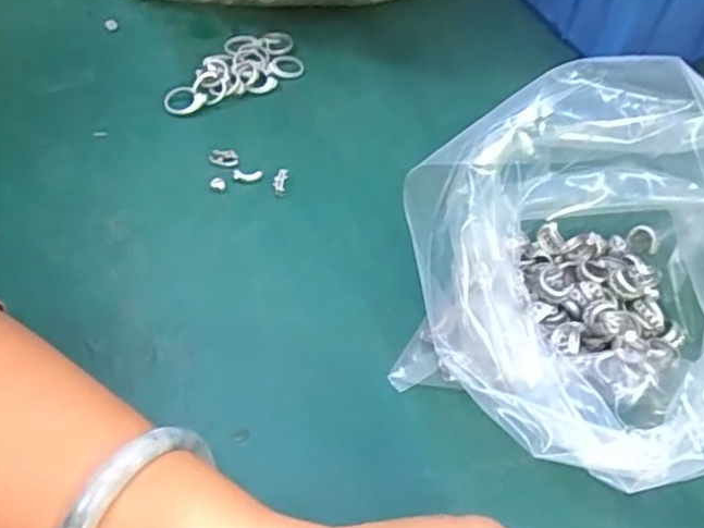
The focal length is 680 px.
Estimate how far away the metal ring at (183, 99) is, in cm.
42.9
